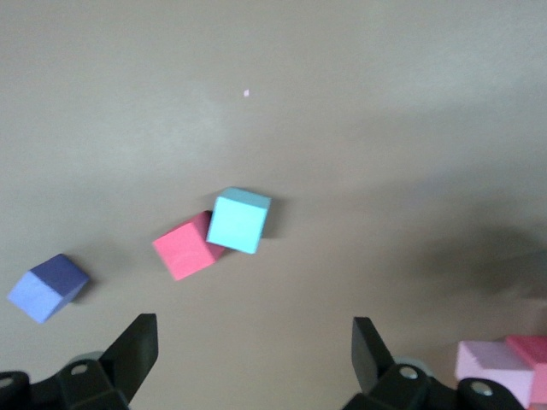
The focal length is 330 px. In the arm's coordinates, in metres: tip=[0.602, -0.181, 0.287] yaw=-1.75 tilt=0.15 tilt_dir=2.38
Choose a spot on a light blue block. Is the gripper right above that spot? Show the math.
Light blue block: at (240, 220)
Going straight down, the gripper lands at: (286, 208)
Gap right in the picture ~ -0.052 m
Gap up in the picture ~ -0.001 m
Picture right, in the arm's axes = (cos(yaw), sin(yaw)) = (cos(-1.75), sin(-1.75)) = (-0.178, -0.984)
Picture up, in the arm's axes = (-sin(yaw), cos(yaw)) = (0.984, -0.178)
Move = gap right * picture right + gap up * picture up = -0.052 * (-0.178, -0.984) + (-0.001) * (0.984, -0.178) = (0.008, 0.051) m
Goal = tip + move = (0.602, -0.181) + (0.008, 0.051) = (0.610, -0.130) m
Distance to move = sqrt(0.008**2 + 0.051**2) = 0.052 m
Lined up (within 0.02 m)? 0.052 >= 0.02, so no
